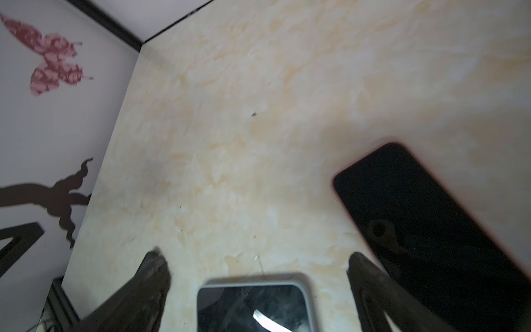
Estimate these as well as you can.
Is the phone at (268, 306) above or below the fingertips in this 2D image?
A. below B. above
A.
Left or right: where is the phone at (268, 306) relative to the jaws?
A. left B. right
B.
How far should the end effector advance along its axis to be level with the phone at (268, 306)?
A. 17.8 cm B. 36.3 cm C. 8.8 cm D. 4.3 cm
D.
